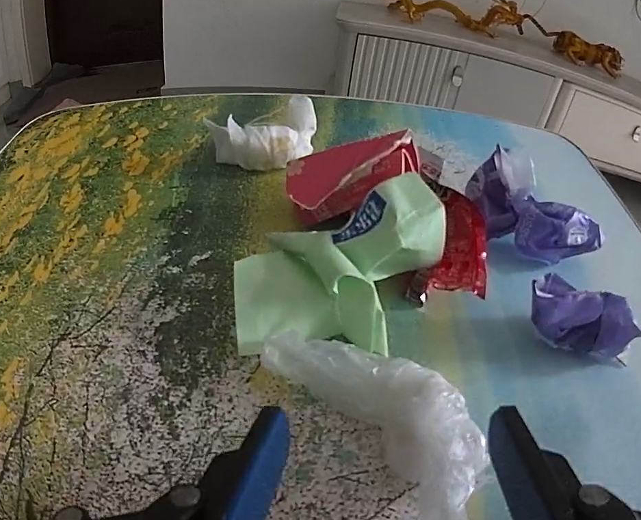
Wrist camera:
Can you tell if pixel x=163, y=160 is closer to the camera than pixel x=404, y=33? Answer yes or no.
Yes.
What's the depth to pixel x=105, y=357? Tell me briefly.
172 millimetres from the camera.
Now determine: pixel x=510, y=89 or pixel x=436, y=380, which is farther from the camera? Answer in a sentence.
Pixel x=510, y=89 is further.
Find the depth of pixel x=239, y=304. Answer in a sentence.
Its depth is about 168 millimetres.
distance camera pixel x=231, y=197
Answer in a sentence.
It's about 258 millimetres away.
